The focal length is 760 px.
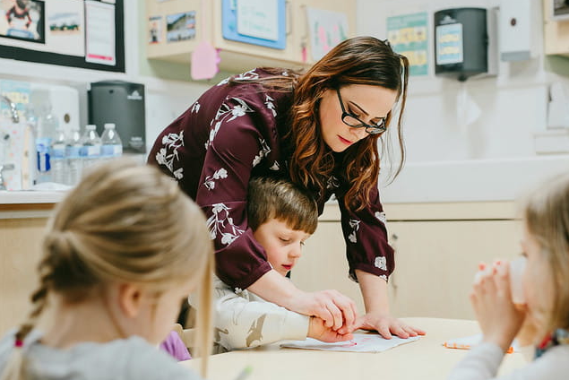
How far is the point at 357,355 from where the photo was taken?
1170 mm

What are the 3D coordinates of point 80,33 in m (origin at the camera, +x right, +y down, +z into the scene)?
(-0.75, -0.58, 2.83)

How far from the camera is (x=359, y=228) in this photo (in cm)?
162

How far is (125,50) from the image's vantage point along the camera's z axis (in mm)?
2990

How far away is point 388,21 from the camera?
12.1 feet

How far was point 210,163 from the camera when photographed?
1.38 m

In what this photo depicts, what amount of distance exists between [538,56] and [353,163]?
1944 millimetres

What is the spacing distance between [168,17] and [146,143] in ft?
1.66

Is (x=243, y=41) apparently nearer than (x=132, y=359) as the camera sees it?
No

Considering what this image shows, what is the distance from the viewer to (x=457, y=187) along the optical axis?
8.56ft

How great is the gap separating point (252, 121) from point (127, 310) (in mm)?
825

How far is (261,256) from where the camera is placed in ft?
4.28

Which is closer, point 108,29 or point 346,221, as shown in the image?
point 346,221

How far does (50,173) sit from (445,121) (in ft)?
5.93

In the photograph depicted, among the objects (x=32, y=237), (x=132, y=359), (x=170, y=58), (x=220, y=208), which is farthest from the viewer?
(x=170, y=58)

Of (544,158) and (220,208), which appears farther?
(544,158)

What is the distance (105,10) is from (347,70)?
5.64 ft

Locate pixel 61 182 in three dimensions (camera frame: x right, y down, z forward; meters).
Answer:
(-0.75, -0.03, 2.56)

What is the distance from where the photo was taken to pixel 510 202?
2.53 meters

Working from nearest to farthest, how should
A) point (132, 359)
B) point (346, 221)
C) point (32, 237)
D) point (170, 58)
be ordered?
1. point (132, 359)
2. point (346, 221)
3. point (32, 237)
4. point (170, 58)

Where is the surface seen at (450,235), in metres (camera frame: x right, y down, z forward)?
(0.58, 0.16, 2.61)

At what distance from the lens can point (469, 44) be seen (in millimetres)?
3241

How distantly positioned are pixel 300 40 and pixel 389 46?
176cm
